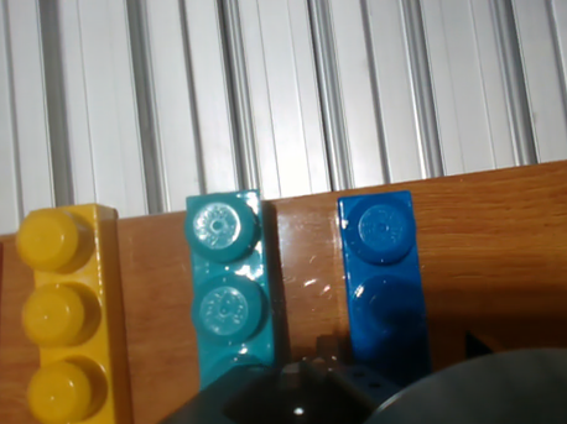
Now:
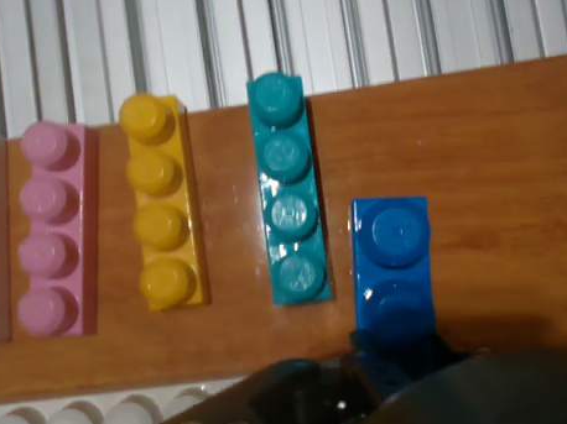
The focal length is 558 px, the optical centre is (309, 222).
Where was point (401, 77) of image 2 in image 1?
[393, 179]
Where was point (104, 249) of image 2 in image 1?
[4, 396]
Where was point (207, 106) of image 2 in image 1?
[144, 212]
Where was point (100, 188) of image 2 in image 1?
[2, 316]
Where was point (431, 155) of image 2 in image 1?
[429, 286]
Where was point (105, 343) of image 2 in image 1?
out of view
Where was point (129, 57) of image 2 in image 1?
[47, 146]
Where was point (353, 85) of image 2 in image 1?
[332, 189]
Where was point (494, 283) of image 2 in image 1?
out of view
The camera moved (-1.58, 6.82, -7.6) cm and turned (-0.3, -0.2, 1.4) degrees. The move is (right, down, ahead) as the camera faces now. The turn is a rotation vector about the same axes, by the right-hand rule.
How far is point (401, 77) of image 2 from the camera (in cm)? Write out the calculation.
Match in image 1: (393, 179)
Lens distortion: small
With the camera's turn undone = (393, 179) rotated by (0.3, 0.2, -1.4) degrees = (394, 174)
Shift in y = 174 - 77 = 97 px
Pixels from centre = 174 - 222 = -48 px
Depth = (focal length · move down - pixels from centre · move ahead) / shift = (558 · 6.82 - (-48) · (-7.6)) / 97 = (3805.56 - 364.8) / 97 = 3440.76 / 97 = 35.5 cm
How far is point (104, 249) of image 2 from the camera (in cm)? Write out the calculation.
Match in image 1: (4, 396)
Lens distortion: small
With the camera's turn undone = (4, 396) rotated by (0.3, 0.2, -1.4) degrees = (11, 400)
Shift in y = 400 - 249 = 151 px
Pixels from centre = 400 - 222 = 178 px
Depth = (focal length · move down - pixels from centre · move ahead) / shift = (558 · 6.82 - 178 · (-7.6)) / 151 = (3805.56 - (-1352.8)) / 151 = 5158.36 / 151 = 34.2 cm
